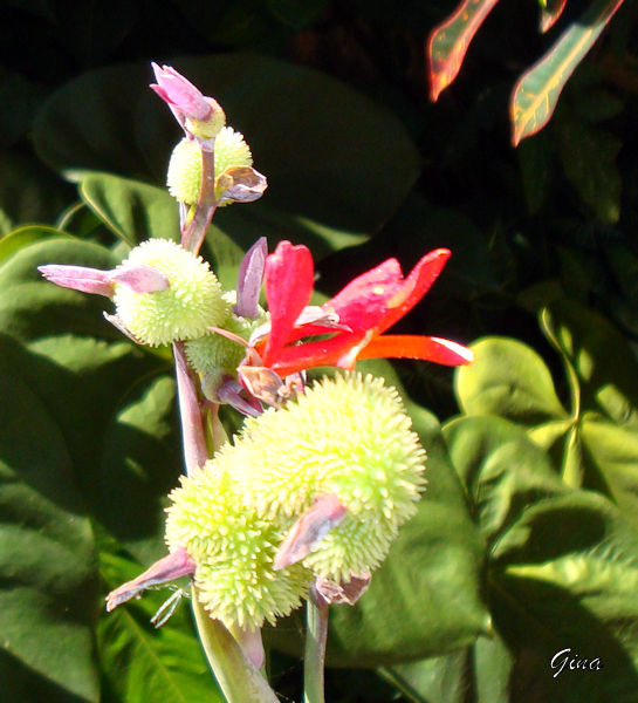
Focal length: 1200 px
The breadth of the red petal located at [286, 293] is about 0.8 centimeters.
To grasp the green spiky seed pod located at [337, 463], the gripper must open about 2.9 centimeters.
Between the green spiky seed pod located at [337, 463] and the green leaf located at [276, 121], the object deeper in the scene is the green leaf.
